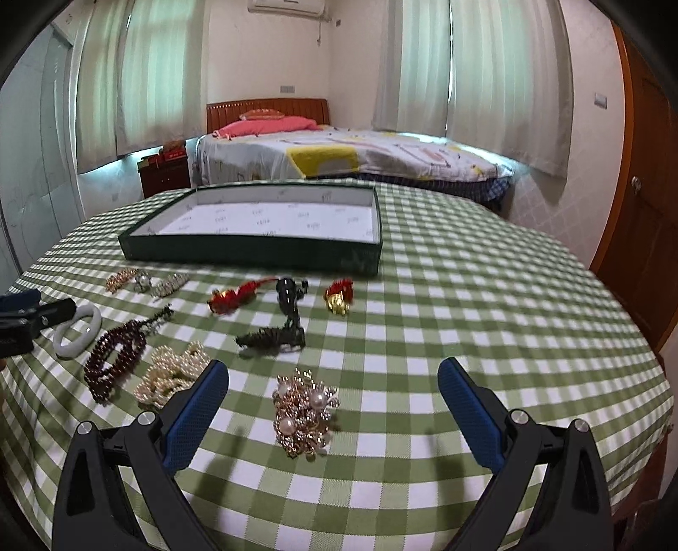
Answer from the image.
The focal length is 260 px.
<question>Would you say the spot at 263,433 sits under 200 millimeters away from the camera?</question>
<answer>yes</answer>
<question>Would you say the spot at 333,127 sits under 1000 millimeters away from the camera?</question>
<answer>no</answer>
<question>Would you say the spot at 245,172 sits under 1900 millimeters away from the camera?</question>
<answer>yes</answer>
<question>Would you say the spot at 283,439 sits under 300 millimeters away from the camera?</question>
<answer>yes</answer>
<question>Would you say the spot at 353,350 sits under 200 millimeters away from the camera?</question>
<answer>yes</answer>
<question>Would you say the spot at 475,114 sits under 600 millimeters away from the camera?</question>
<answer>no</answer>
